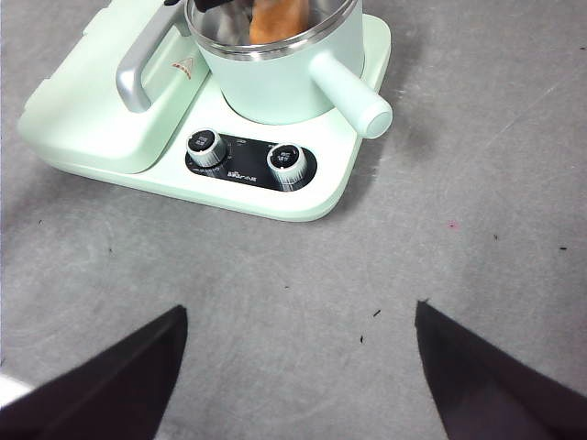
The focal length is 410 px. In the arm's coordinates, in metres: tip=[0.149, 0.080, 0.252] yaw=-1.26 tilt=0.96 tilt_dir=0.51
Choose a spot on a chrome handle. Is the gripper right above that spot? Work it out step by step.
Chrome handle: pixel (168, 17)
Going straight down, the gripper lands at: (379, 419)
Error right in the image ≈ -0.160 m
Error up in the image ≈ 0.342 m
Image right, in the arm's axes = (cos(yaw), sin(yaw)) = (cos(-1.26), sin(-1.26)) = (0.306, -0.952)
Image up, in the arm's axes = (-sin(yaw), cos(yaw)) = (0.952, 0.306)
Move = error right * image right + error up * image up = -0.160 * (0.306, -0.952) + 0.342 * (0.952, 0.306) = (0.277, 0.257) m
Goal = tip + move = (0.149, 0.080) + (0.277, 0.257) = (0.426, 0.337) m
Distance to move = sqrt(0.277^2 + 0.257^2) = 0.378 m
Lined up (within 0.02 m)? 0.378 >= 0.02, so no
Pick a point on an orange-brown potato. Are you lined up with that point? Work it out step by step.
Orange-brown potato: pixel (278, 18)
Going straight down, the gripper lands at: (379, 419)
Error right in the image ≈ -0.047 m
Error up in the image ≈ 0.302 m
Image right, in the arm's axes = (cos(yaw), sin(yaw)) = (cos(-1.26), sin(-1.26)) = (0.306, -0.952)
Image up, in the arm's axes = (-sin(yaw), cos(yaw)) = (0.952, 0.306)
Move = error right * image right + error up * image up = -0.047 * (0.306, -0.952) + 0.302 * (0.952, 0.306) = (0.273, 0.137) m
Goal = tip + move = (0.149, 0.080) + (0.273, 0.137) = (0.422, 0.217) m
Distance to move = sqrt(0.273^2 + 0.137^2) = 0.305 m
Lined up (within 0.02 m)? 0.305 >= 0.02, so no
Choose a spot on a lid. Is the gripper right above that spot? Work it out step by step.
Lid: pixel (76, 121)
Going straight down, the gripper lands at: (379, 419)
Error right in the image ≈ -0.268 m
Error up in the image ≈ 0.262 m
Image right, in the arm's axes = (cos(yaw), sin(yaw)) = (cos(-1.26), sin(-1.26)) = (0.306, -0.952)
Image up, in the arm's axes = (-sin(yaw), cos(yaw)) = (0.952, 0.306)
Move = error right * image right + error up * image up = -0.268 * (0.306, -0.952) + 0.262 * (0.952, 0.306) = (0.167, 0.335) m
Goal = tip + move = (0.149, 0.080) + (0.167, 0.335) = (0.316, 0.415) m
Distance to move = sqrt(0.167^2 + 0.335^2) = 0.374 m
Lined up (within 0.02 m)? 0.374 >= 0.02, so no
